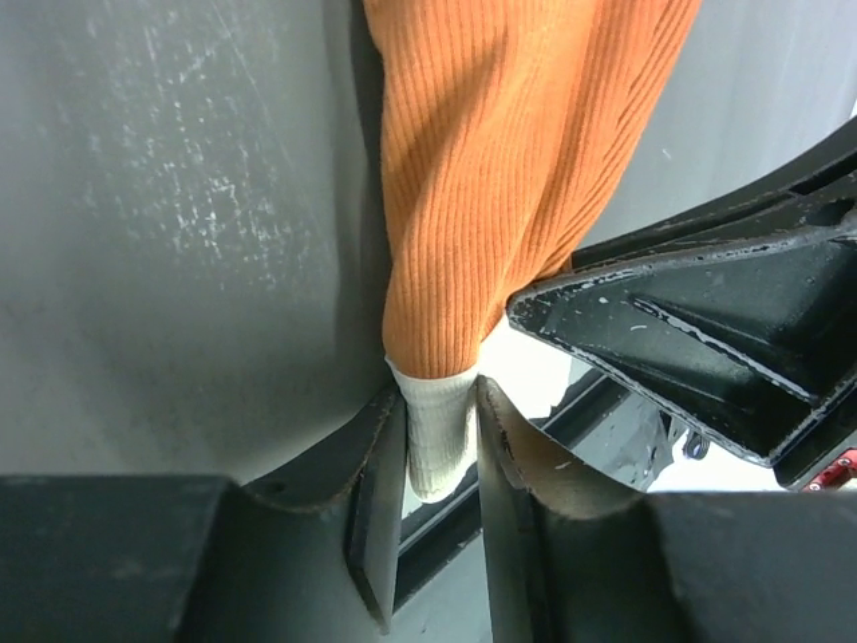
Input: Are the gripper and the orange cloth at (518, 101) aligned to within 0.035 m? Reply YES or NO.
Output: NO
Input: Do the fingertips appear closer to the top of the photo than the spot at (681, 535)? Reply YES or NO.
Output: YES
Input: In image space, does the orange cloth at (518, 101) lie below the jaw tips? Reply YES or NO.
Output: NO
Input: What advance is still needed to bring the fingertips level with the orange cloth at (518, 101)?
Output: 0.03 m
